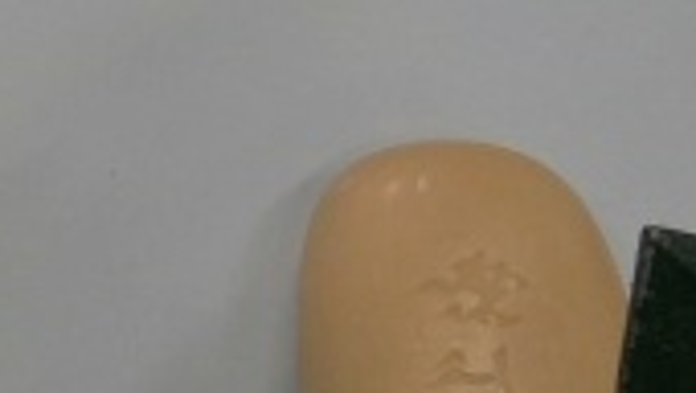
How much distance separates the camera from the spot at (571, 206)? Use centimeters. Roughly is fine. Approx. 17 cm.
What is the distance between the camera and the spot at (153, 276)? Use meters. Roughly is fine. Approx. 0.18 m.
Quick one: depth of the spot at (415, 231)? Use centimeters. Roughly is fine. Approx. 16 cm.
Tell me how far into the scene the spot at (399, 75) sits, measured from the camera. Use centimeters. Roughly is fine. Approx. 21 cm.
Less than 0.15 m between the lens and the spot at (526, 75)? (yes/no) No.
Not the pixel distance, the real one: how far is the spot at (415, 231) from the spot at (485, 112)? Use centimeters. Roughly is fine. Approx. 5 cm.
